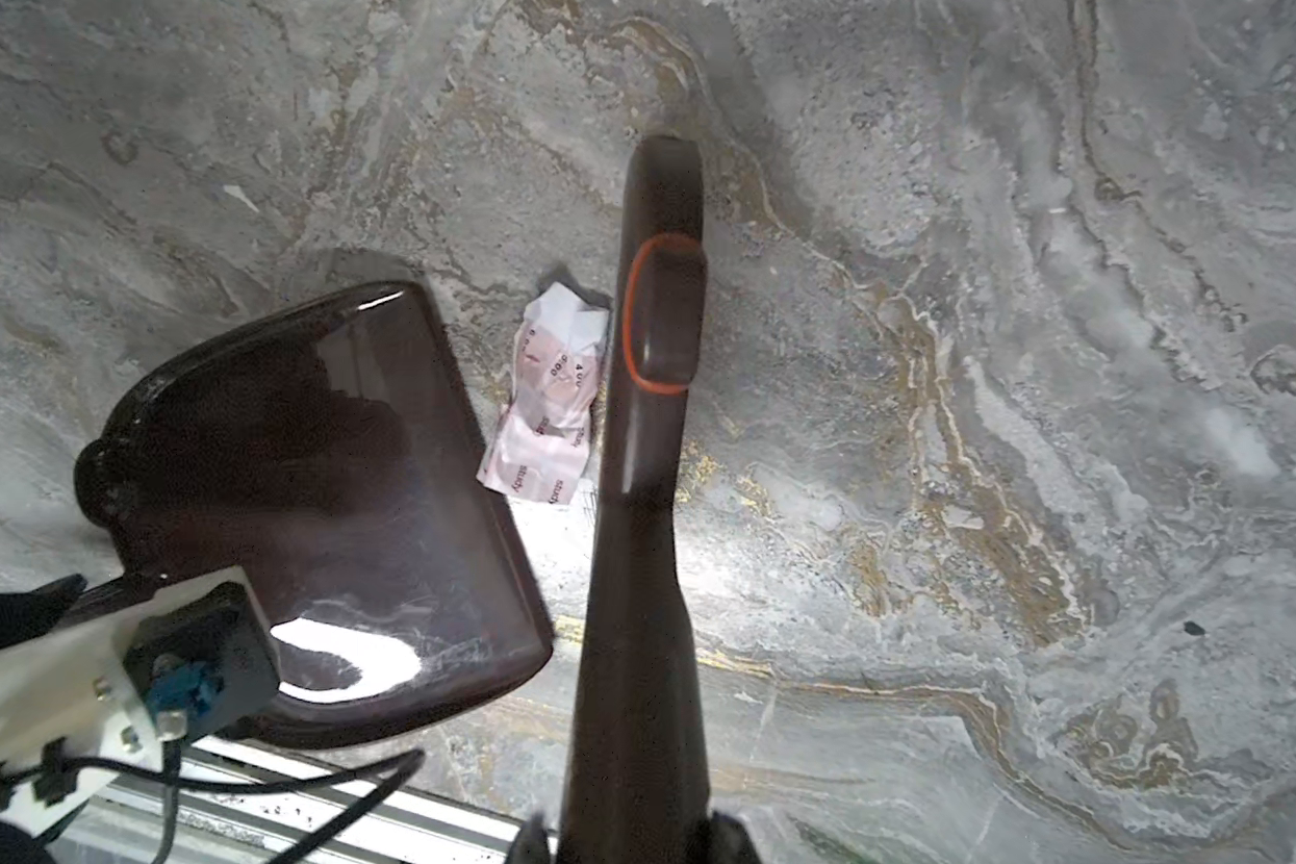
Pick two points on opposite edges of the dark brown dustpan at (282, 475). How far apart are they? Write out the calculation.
Real size ≈ 17.9 cm
Endpoints: (230, 332), (378, 738)
Apparent size = √((378 − 230)² + (738 − 332)²) = 432 px
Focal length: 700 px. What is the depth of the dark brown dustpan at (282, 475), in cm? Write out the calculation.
Distance = focal length × real size / apparent size = 700 × 17.9 / 432 = 29.0 cm
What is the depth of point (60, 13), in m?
0.262
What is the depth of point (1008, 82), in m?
0.227
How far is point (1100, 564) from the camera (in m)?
0.267
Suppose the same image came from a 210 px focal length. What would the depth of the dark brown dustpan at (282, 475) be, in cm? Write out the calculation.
Distance = focal length × real size / apparent size = 210 × 17.9 / 432 = 8.7 cm
